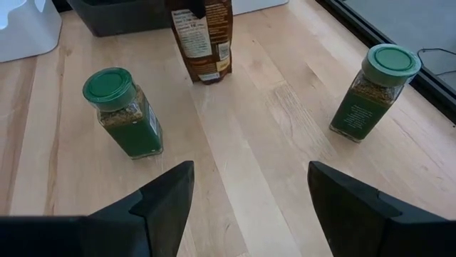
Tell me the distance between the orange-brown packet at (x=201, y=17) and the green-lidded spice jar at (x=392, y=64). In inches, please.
~7.8 in
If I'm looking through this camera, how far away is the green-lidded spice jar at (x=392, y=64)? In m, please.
Its depth is about 0.203 m.
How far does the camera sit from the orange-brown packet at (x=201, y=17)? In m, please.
About 0.262 m from the camera.
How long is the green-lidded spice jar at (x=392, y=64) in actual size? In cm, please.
I'd say 11.0 cm.
